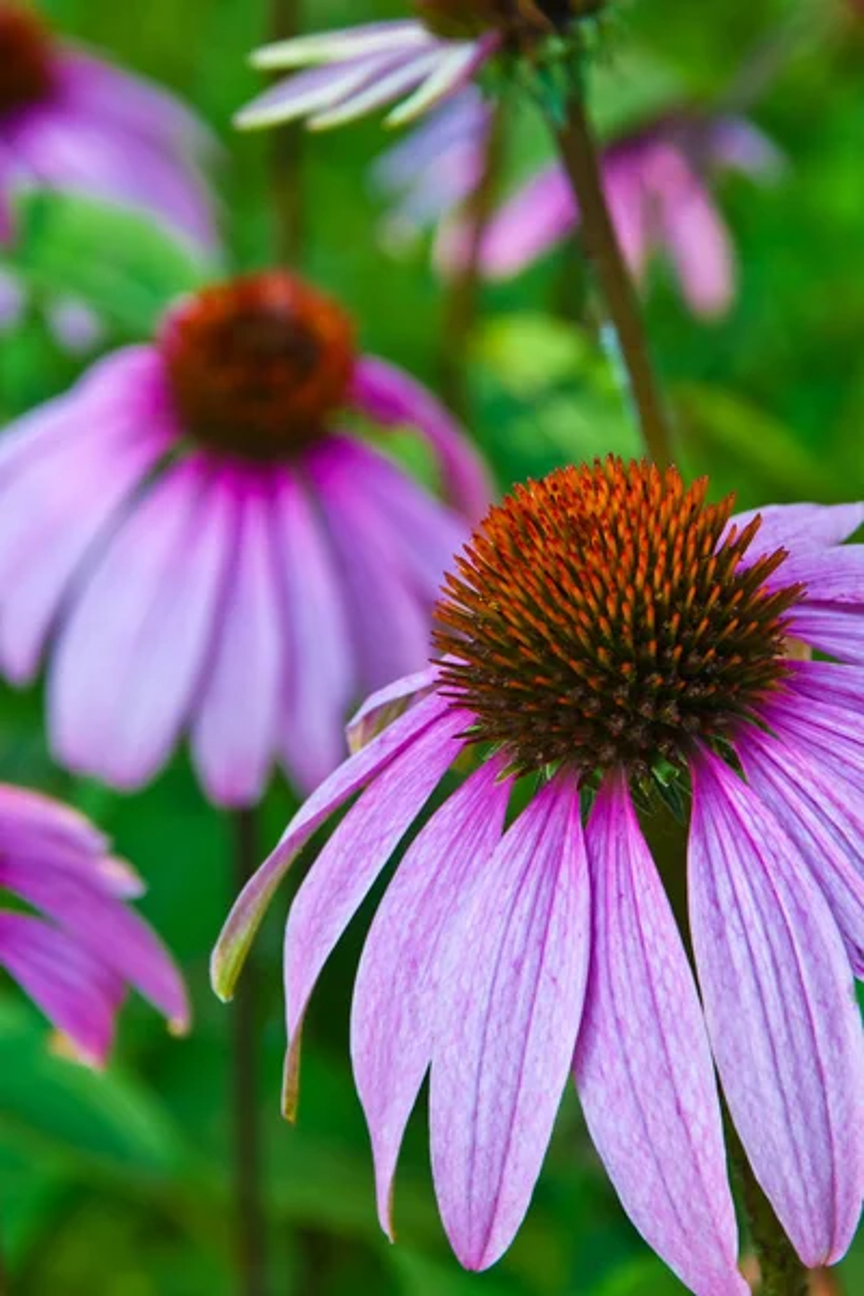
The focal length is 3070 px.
A straight line from the flower stem at column 614, row 277 to the magenta petal at column 508, row 1024 would be 10.7 centimetres long.
The distance from the camera to the magenta petal at column 508, row 1024 is 26.8 centimetres.
Measured from the camera, the closer of the flower center disc at column 610, row 623 and the echinacea flower at column 549, row 201 is the flower center disc.
The real width of the magenta petal at column 508, row 1024 is roughly 1.2 centimetres.
Physically, the magenta petal at column 508, row 1024 is about 4.3 centimetres in length.
In the real scene, the flower center disc at column 610, row 623 and the echinacea flower at column 549, row 201 are separated by 27.9 centimetres, point to point.
